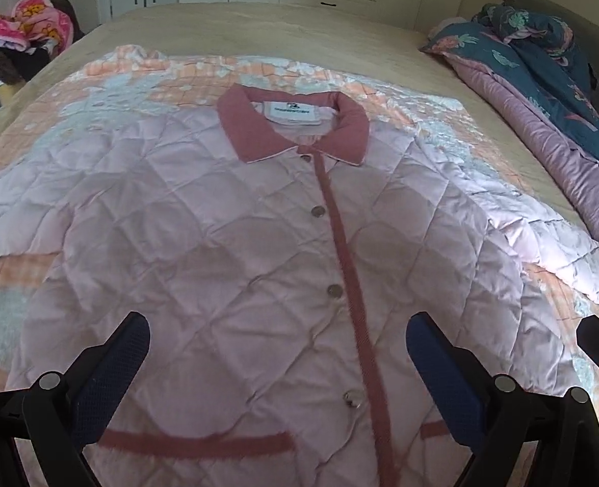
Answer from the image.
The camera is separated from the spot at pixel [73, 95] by 45.0 cm.
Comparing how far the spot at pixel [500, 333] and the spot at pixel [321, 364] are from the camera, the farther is the spot at pixel [500, 333].
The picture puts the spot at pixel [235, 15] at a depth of 99.8 cm.
